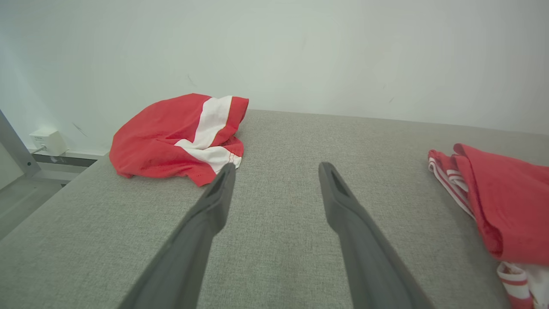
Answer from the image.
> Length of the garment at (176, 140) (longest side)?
about 19.5 cm
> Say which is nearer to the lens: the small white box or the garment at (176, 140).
the garment
